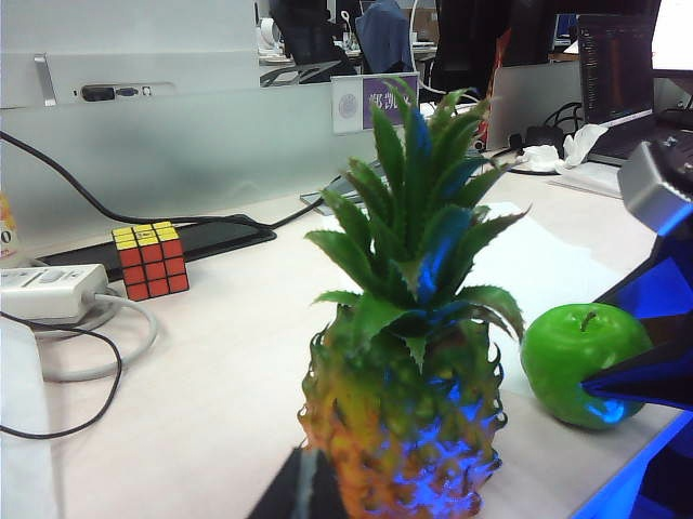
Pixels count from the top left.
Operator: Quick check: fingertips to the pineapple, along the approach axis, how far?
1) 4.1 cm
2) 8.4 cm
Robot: 2
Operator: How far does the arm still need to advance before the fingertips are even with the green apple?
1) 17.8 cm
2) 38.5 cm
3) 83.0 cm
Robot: 1
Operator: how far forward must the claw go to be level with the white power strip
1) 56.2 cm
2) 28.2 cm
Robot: 2
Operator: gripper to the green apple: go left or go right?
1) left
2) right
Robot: 2
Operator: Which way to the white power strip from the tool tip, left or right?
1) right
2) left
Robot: 2
